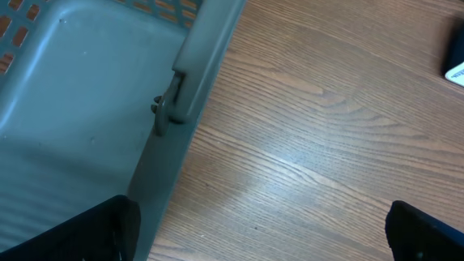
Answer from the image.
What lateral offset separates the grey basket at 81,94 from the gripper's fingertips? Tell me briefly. Best guess: 24.5 cm to the left.
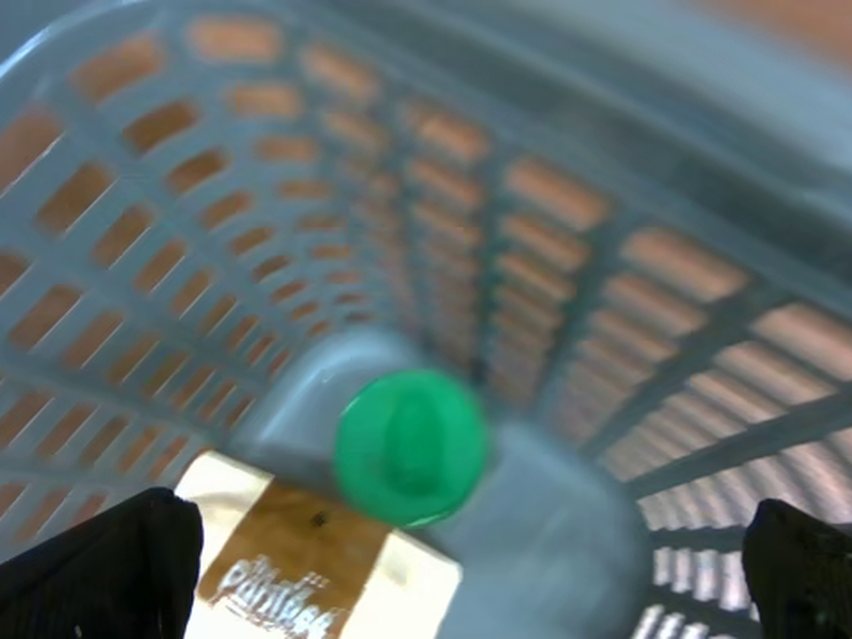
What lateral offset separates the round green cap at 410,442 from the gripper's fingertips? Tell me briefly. Best guess: 2.3 cm to the left.
